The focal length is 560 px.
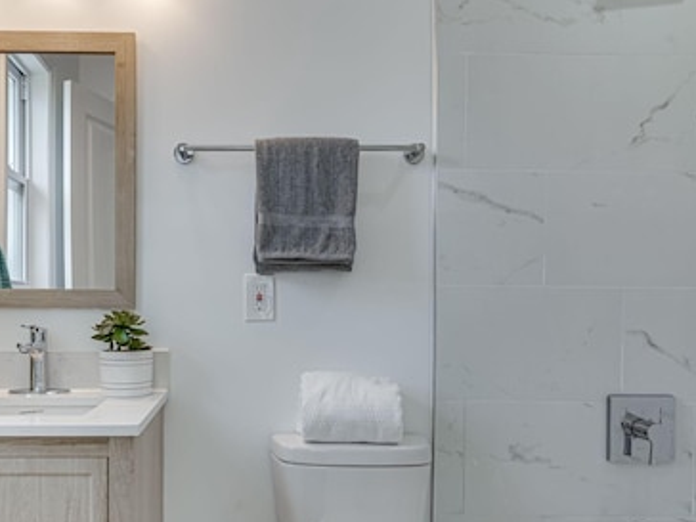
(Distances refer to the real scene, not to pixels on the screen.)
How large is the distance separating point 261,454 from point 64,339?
25.0 inches

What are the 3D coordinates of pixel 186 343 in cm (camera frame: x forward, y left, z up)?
(148, 45, -23)

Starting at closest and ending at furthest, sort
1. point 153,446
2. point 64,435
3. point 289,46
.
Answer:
point 64,435
point 153,446
point 289,46

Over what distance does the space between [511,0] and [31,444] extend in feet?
5.37

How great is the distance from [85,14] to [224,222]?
0.69 meters

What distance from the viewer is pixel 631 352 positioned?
165cm

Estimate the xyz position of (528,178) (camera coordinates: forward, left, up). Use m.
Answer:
(1.65, -0.46, 0.21)

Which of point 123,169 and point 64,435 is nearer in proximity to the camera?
point 64,435

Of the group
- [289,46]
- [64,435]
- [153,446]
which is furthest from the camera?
[289,46]

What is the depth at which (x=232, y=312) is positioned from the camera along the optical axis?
151 cm

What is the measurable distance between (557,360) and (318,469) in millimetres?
721

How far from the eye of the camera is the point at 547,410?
1600 mm

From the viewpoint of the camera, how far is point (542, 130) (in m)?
1.66

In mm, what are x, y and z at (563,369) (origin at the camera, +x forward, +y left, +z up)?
(1615, -559, -301)

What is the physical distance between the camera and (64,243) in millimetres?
1447

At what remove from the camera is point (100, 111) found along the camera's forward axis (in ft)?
4.88

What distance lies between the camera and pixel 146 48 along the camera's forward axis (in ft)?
5.01

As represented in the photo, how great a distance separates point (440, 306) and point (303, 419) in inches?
19.7

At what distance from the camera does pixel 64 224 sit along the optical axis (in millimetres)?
1453

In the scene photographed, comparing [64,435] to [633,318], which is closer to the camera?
[64,435]

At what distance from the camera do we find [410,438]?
4.80 ft

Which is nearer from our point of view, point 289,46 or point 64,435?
point 64,435

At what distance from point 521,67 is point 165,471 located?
146cm
